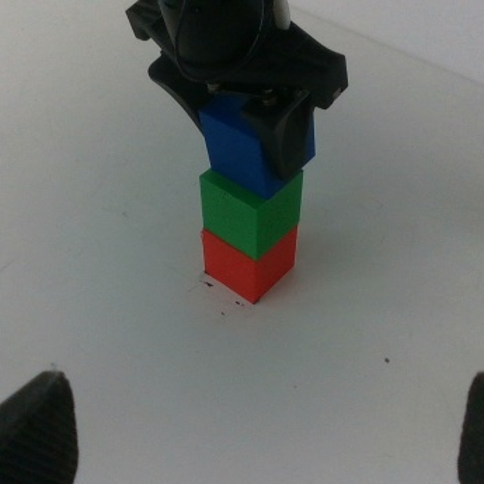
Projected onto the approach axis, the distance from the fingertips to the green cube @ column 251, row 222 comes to 0.286 m.
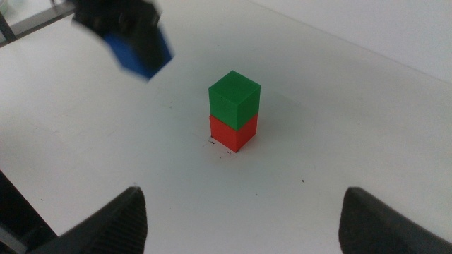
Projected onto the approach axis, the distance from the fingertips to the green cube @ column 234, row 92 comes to 0.298 m.
